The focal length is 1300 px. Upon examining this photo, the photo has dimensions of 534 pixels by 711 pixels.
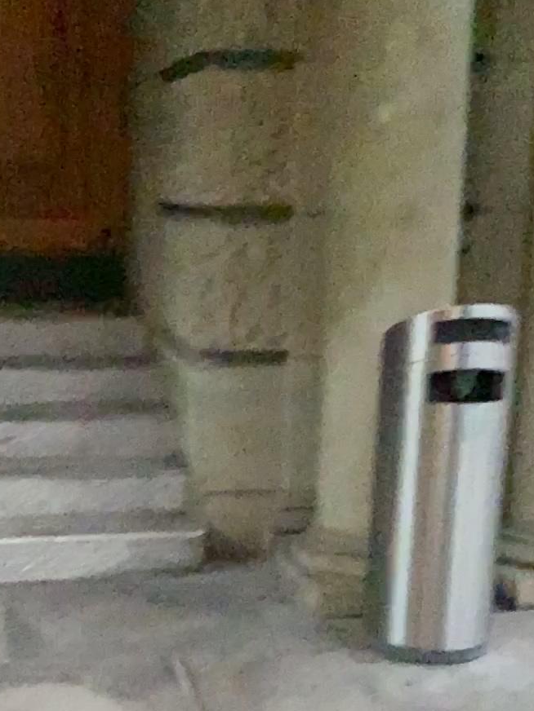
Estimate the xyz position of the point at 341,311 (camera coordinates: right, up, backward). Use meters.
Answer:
(0.23, 0.14, -4.16)

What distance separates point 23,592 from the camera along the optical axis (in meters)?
4.36

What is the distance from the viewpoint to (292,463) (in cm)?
457

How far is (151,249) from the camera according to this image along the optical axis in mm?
5054

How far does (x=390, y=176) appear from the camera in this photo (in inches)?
163

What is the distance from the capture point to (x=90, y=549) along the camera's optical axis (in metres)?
4.59

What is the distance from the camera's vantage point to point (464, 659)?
154 inches

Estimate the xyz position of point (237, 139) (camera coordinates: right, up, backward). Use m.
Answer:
(-0.11, 0.74, -4.62)

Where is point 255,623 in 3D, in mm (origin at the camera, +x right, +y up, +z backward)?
(-34, -879, -4224)

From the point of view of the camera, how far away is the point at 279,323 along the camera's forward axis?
459 cm

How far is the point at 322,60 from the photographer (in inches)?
163

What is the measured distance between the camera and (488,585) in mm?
4398

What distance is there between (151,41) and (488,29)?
1.28m
